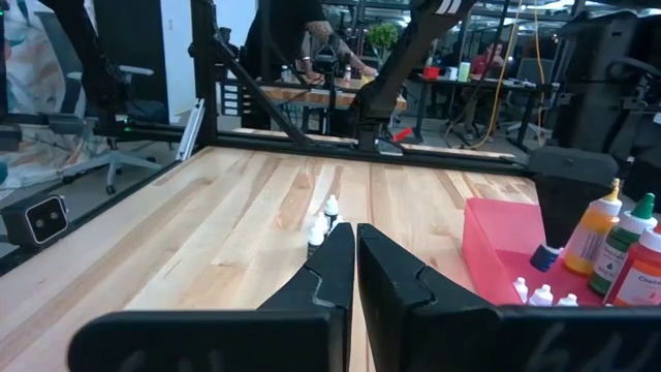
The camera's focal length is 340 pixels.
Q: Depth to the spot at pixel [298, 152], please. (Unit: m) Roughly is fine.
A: 0.77 metres
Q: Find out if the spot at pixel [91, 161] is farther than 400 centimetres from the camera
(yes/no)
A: no
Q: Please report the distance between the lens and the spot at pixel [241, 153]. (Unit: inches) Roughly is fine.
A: 29 inches
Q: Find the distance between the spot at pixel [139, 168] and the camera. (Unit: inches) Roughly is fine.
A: 102 inches
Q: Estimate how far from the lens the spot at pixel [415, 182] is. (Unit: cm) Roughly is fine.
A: 66 centimetres
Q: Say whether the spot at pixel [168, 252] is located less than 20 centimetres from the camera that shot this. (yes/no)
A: no
